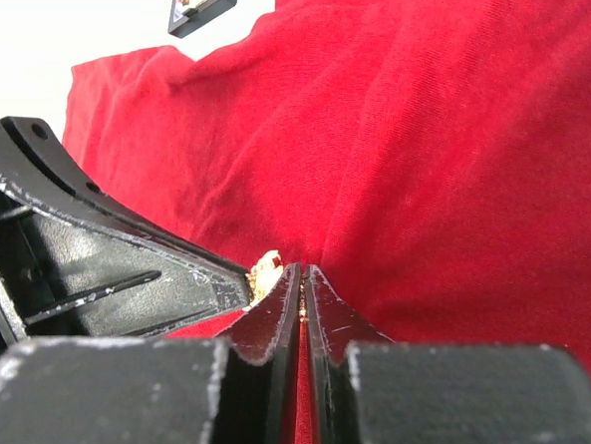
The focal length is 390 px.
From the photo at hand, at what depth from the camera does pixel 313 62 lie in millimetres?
170

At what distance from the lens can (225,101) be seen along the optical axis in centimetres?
21.7

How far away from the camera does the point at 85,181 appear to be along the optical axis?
17.0 centimetres

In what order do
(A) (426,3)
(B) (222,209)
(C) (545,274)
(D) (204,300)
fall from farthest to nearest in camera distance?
1. (B) (222,209)
2. (D) (204,300)
3. (A) (426,3)
4. (C) (545,274)

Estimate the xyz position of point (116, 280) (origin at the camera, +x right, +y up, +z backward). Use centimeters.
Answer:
(-7.0, -2.3, -15.2)

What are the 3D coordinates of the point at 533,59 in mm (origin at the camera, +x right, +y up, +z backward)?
(65, 45, -105)

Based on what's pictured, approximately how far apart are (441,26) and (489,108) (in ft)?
0.111

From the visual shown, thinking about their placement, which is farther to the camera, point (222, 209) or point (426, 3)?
point (222, 209)

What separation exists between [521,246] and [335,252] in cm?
6.2

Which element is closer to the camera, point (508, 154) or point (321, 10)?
point (508, 154)

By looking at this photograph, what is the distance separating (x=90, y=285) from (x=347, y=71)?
0.132 meters

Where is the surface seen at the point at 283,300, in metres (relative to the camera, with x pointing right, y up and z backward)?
(-0.003, -0.021, -0.104)

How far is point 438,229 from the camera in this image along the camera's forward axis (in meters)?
0.119

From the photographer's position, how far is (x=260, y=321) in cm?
9.0

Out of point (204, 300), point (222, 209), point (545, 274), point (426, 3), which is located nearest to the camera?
point (545, 274)

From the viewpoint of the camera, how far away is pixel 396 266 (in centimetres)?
12.7

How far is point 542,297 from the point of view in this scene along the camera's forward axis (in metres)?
0.097

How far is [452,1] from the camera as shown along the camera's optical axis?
123 mm

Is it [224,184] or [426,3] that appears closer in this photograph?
[426,3]

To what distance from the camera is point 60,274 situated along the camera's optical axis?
0.152 metres

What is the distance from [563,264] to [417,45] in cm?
8.2

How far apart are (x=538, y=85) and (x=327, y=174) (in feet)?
0.254
